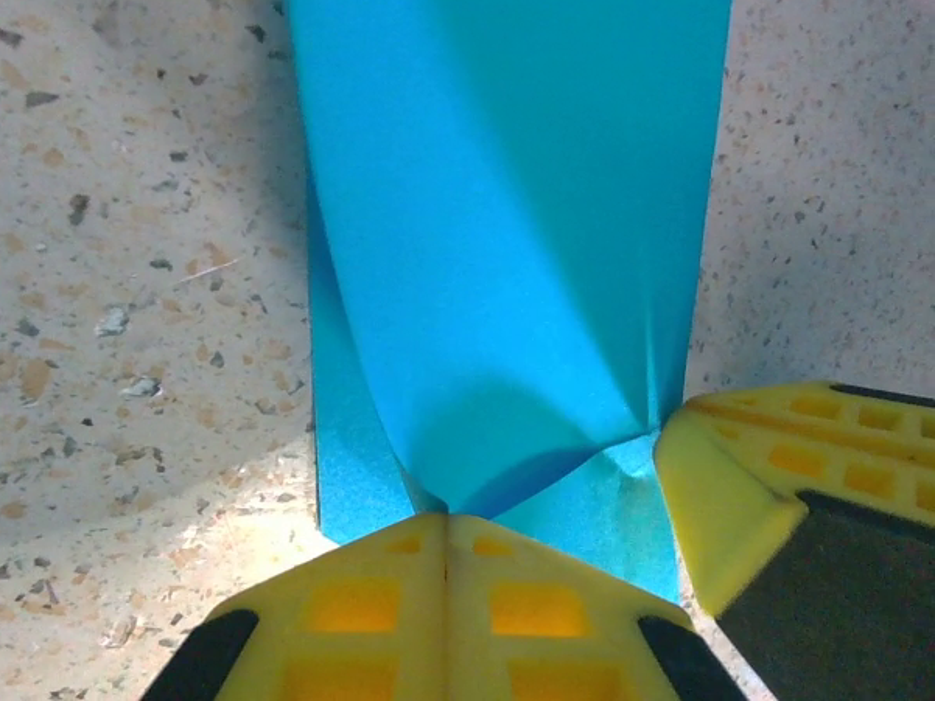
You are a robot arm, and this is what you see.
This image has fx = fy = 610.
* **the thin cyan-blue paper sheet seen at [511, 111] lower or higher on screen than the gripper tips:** higher
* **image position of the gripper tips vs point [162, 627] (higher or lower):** higher
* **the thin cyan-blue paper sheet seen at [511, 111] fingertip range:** 3.0 in
